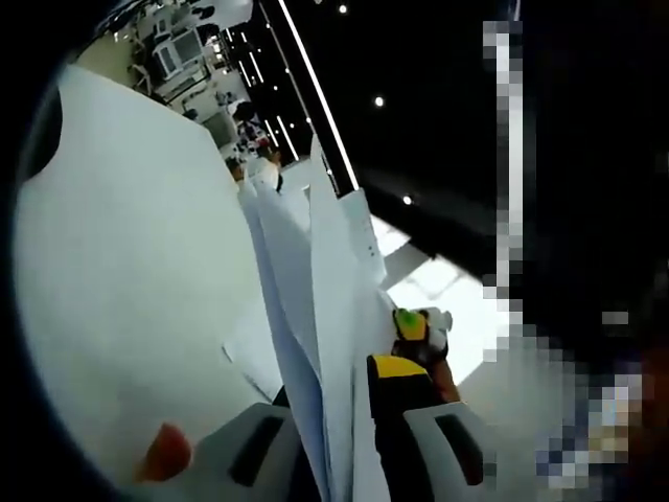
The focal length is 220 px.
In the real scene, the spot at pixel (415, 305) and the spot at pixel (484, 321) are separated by 101 centimetres, point to point.
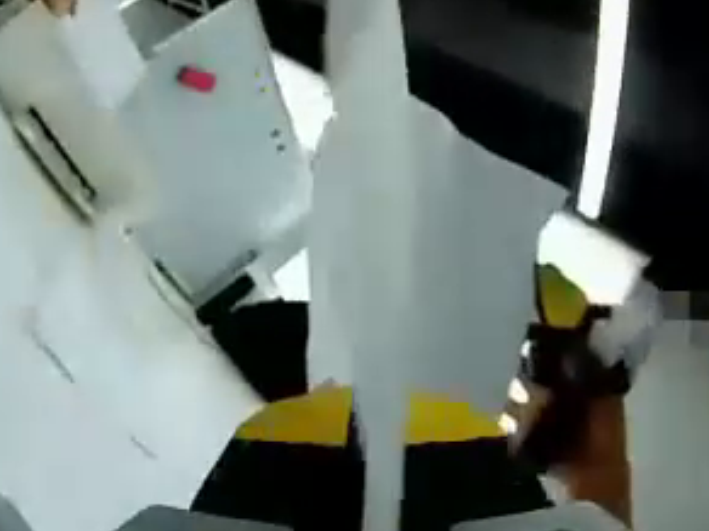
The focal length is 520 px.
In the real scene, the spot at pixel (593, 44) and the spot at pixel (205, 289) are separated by 214 centimetres, point to point.
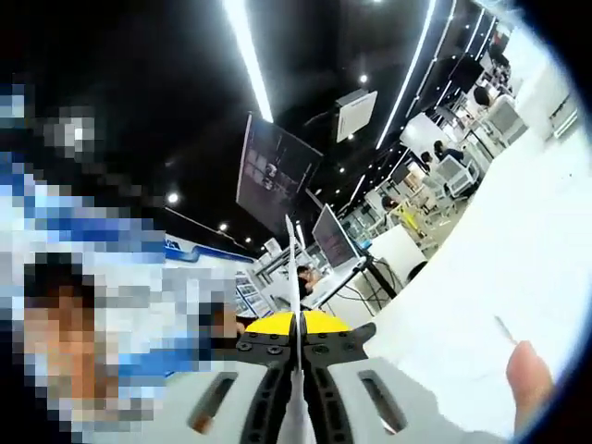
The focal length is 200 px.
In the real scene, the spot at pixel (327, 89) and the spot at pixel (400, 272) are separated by 268 centimetres, point to point.
